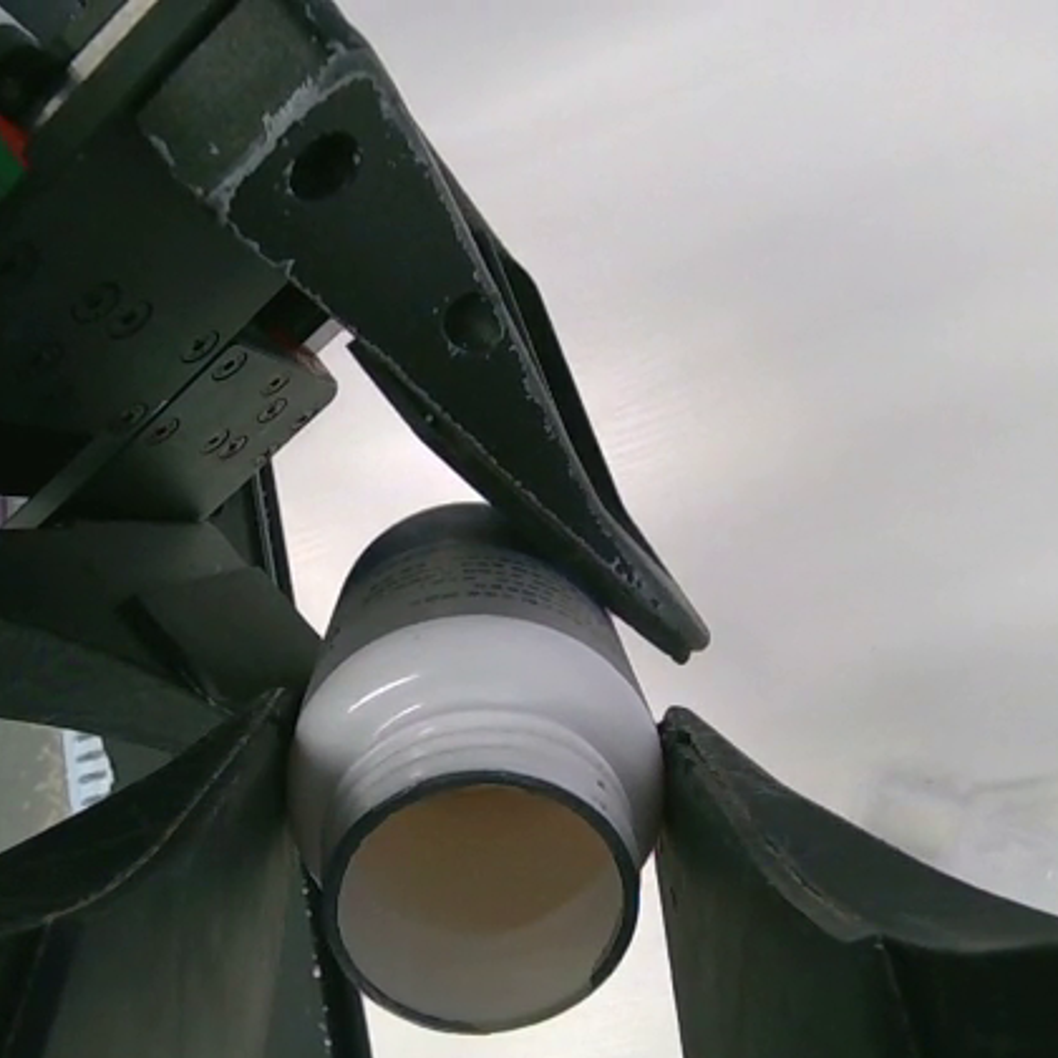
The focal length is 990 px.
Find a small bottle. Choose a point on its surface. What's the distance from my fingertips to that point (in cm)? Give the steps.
Where the fingertips would meet: at (476, 723), depth ≈ 14.9 cm
Small bottle: at (477, 769), depth ≈ 10.6 cm
Forward = object depth - fingertip depth = 10.6 - 14.9 = -4.3 cm
Right of the fingertips ≈ 0.1 cm
Down from the fingertips ≈ 0.0 cm
Distance = √(forward² + right² + down²) = √((-4.3)² + 0.1² + 0.0²) = 4.3 cm
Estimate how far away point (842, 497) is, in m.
0.403
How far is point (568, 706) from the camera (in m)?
0.119
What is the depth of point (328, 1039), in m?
0.444
